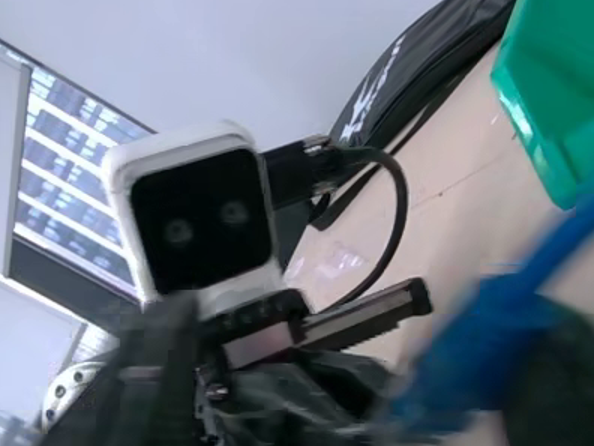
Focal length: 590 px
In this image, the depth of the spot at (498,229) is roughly 12 in.
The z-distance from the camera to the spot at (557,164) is 8 in.
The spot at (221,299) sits 8 in from the camera.
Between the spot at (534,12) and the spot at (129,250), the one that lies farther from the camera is the spot at (534,12).
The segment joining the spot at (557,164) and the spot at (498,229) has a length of 3 in.
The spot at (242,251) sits 8 in from the camera.
